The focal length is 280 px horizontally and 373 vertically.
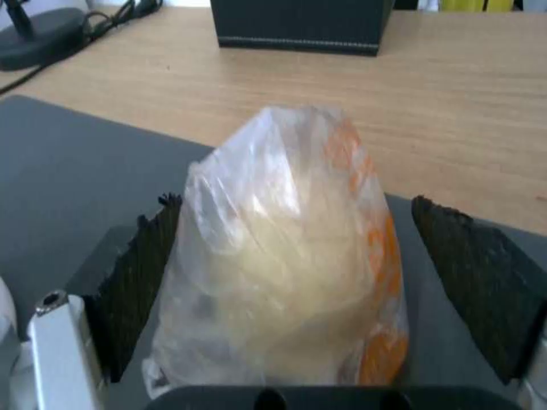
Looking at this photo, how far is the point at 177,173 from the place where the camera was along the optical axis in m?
0.235

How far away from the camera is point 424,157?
0.705ft

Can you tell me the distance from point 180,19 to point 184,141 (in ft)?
0.940

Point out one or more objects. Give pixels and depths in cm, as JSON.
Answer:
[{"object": "mat", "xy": [74, 171], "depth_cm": 25.6}]

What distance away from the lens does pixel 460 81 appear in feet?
0.875

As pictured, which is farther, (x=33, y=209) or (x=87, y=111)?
(x=87, y=111)

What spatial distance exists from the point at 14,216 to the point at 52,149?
0.071 metres

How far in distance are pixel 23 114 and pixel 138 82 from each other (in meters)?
0.140

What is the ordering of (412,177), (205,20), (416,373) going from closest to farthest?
1. (416,373)
2. (412,177)
3. (205,20)

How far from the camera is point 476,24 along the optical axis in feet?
1.071

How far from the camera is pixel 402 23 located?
35.1cm

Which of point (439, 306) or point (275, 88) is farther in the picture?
point (275, 88)

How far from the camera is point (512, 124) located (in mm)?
224

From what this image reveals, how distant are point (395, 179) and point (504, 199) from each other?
69 millimetres

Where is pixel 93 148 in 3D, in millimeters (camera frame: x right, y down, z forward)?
(-178, -43, 272)

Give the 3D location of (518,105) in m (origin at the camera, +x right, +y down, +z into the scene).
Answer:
(0.213, -0.066, 0.237)

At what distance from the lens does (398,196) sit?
193 mm

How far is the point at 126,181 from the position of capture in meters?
0.239
